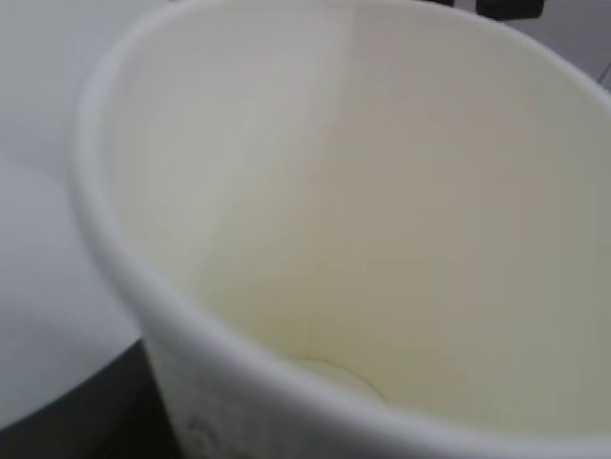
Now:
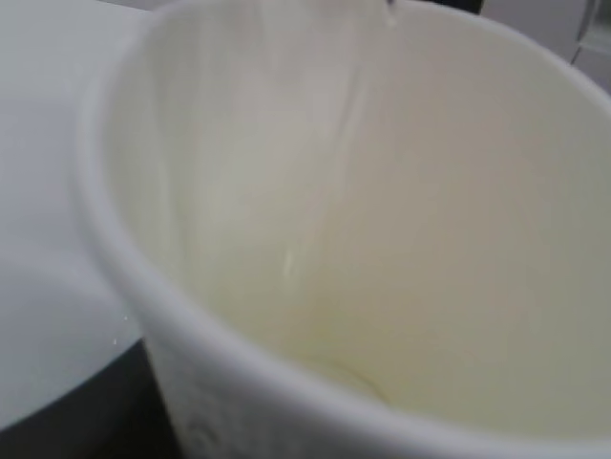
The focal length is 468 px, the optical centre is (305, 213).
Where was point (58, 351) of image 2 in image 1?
[89, 250]
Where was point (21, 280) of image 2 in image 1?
[58, 190]
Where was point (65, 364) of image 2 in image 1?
[94, 261]
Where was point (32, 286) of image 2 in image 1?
[68, 196]
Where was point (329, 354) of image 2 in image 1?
[344, 253]
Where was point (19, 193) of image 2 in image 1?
[60, 122]
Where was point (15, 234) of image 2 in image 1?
[55, 153]
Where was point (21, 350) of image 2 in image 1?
[54, 245]
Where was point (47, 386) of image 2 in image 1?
[76, 276]
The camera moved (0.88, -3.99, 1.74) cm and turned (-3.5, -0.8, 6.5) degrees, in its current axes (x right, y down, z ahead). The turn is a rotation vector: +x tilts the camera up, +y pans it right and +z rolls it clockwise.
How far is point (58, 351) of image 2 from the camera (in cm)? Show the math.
In image 1: (89, 250)
Lens distortion: small
Corrected for the turn = (89, 250) rotated by (3.5, 0.8, -6.5) degrees = (102, 245)
Shift in y = 245 - 351 = -106 px
Pixels from centre = 245 - 213 = 32 px
Depth = (focal length * move down - pixels from centre * move ahead) / shift = (468 * (-3.99) - 32 * 1.74) / (-106) = (-1867.32 - 55.68) / (-106) = -1923 / (-106) = 18.1 cm
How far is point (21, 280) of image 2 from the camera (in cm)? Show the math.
In image 1: (58, 190)
Lens distortion: small
Corrected for the turn = (58, 190) rotated by (3.5, 0.8, -6.5) degrees = (63, 189)
Shift in y = 189 - 280 = -91 px
Pixels from centre = 189 - 213 = -24 px
Depth = (focal length * move down - pixels from centre * move ahead) / shift = (468 * (-3.99) - (-24) * 1.74) / (-91) = (-1867.32 - (-41.76)) / (-91) = -1825.56 / (-91) = 20.1 cm
